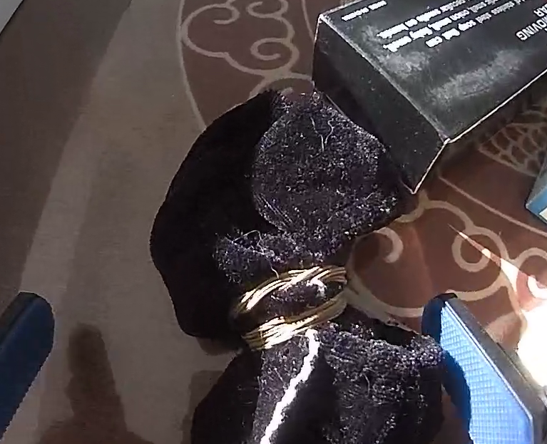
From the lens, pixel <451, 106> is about 11.2 cm away.
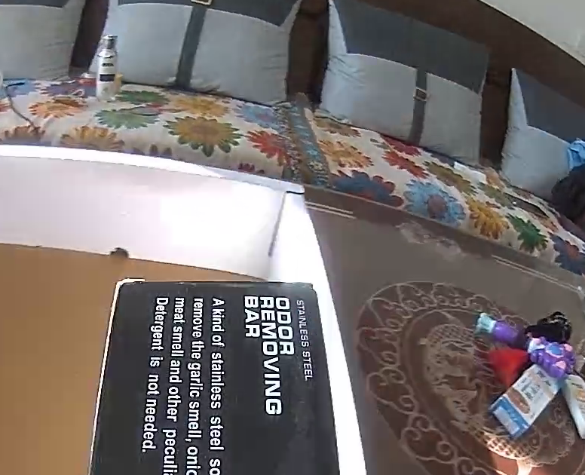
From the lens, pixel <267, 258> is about 42.7 cm away.
